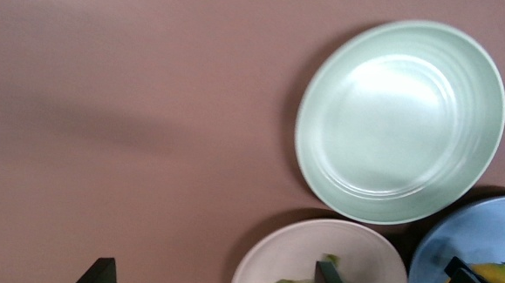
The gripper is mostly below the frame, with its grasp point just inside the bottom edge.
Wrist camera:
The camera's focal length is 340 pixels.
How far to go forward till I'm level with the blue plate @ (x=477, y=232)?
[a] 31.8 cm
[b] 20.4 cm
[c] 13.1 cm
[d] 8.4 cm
b
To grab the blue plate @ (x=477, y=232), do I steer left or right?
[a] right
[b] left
a
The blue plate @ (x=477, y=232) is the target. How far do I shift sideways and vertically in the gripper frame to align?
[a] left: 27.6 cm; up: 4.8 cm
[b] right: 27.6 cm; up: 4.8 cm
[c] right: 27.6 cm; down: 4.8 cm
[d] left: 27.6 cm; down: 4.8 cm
c
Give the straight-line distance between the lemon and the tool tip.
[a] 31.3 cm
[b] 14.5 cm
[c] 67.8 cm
a
